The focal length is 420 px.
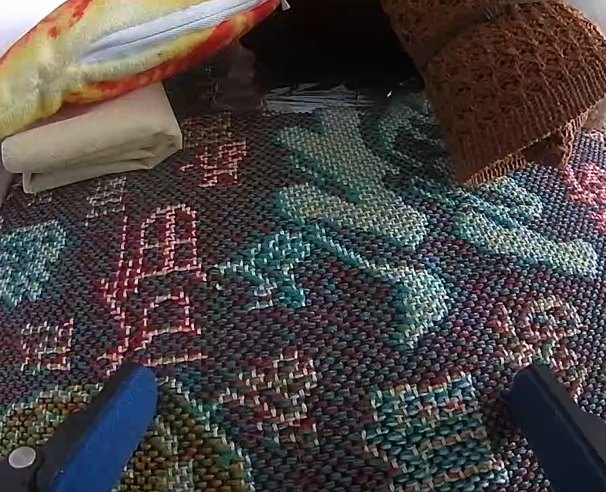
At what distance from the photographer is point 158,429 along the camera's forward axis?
0.103 meters

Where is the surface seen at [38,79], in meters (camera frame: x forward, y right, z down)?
(0.112, -0.090, -0.055)

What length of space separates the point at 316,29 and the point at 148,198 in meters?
0.099

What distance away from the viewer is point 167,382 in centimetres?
11.1

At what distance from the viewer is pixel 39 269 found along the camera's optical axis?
0.449 feet

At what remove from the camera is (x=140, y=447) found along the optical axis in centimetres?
10.0

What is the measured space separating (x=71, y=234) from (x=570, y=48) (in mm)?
193

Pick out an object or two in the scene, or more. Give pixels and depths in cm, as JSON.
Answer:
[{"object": "folded cream cloth", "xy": [95, 141], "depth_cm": 13.9}, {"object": "orange fish-shaped plush", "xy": [141, 24], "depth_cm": 11.8}]

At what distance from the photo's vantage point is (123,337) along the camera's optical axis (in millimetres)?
120

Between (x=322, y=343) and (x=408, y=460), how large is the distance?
41 mm

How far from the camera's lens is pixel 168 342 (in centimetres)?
11.9

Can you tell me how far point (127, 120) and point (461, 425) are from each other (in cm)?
15.1

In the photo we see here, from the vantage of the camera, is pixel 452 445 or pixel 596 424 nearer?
pixel 596 424

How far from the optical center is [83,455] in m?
0.069

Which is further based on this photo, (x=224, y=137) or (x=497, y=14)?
(x=224, y=137)

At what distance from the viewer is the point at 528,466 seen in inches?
3.52

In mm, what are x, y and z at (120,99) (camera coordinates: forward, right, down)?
(145, -72, -56)

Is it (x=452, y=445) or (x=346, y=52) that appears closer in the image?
(x=452, y=445)
